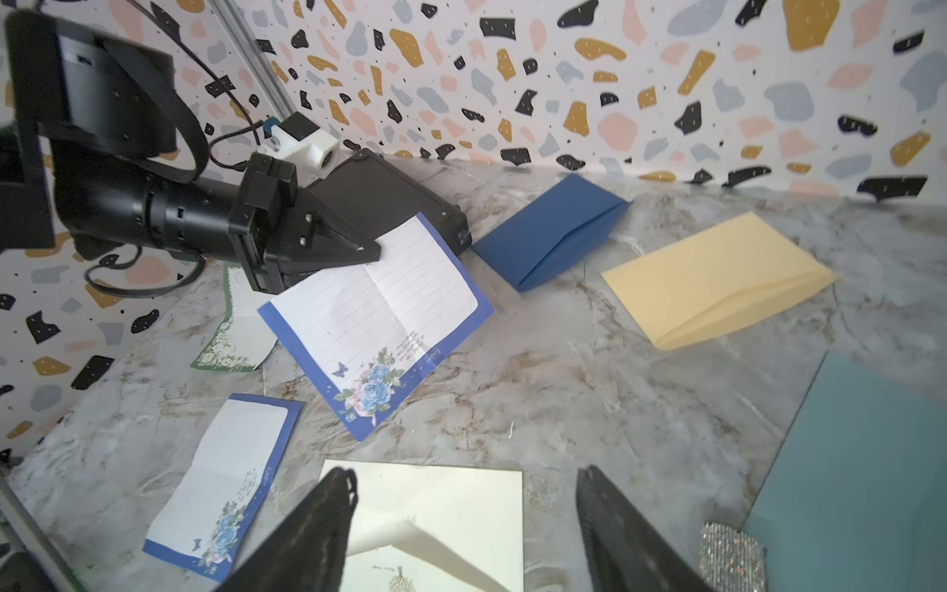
Operator: Could a small rightward step, from the camera's view, help line the gripper up with the envelope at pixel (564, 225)?
Robot: Yes
Operator: If the image centre were the origin and the x-axis pointed right, would the paper at pixel (735, 274)'s x value be negative or positive?
Robot: Positive
